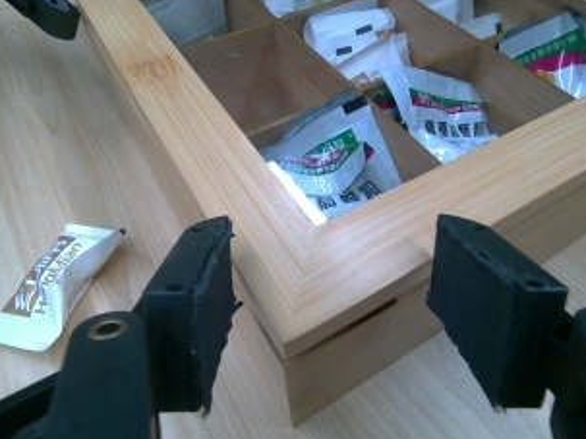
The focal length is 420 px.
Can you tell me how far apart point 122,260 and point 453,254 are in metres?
0.176

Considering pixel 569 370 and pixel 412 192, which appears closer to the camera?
pixel 569 370

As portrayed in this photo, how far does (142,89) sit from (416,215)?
0.356ft

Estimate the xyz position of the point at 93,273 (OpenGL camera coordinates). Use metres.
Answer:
(-0.097, -0.026, -0.206)

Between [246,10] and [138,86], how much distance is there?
3.93 inches

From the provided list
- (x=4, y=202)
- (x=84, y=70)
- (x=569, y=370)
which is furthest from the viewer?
(x=84, y=70)

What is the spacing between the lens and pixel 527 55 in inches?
7.76

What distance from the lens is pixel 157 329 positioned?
69mm

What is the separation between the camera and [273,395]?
6.82 inches

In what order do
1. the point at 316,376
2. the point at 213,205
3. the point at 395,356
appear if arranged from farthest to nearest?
1. the point at 395,356
2. the point at 316,376
3. the point at 213,205

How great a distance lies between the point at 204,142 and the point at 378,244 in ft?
0.203

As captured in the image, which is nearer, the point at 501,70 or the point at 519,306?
the point at 519,306

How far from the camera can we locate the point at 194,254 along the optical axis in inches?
3.19

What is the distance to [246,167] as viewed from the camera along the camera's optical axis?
13.3 centimetres

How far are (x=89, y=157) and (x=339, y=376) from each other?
204mm

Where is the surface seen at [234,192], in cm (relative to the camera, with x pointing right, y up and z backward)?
(-1.7, 0.8, -12.1)

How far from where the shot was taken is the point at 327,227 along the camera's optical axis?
0.120m

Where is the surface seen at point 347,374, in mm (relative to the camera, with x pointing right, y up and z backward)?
(20, -56, -153)

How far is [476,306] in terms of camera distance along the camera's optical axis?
7.9 centimetres

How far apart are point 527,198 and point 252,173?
82 millimetres

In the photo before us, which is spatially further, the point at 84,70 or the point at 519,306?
the point at 84,70

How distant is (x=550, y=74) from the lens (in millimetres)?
198

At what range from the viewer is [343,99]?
0.535ft
